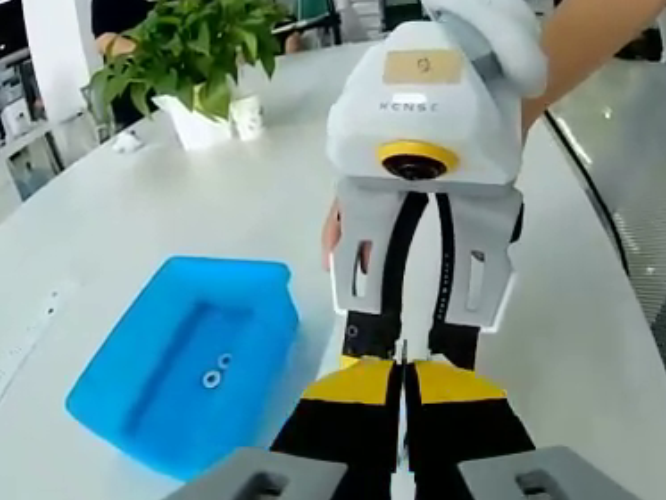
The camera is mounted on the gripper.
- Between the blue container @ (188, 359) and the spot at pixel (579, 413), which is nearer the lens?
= spot at pixel (579, 413)
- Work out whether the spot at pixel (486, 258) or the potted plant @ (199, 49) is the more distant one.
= potted plant @ (199, 49)
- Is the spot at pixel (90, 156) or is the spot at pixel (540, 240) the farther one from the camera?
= spot at pixel (90, 156)
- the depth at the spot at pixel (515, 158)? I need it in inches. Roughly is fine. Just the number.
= 5
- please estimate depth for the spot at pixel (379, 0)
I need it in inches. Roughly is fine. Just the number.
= 173
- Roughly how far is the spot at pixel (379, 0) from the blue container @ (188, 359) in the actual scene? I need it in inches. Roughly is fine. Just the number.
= 215
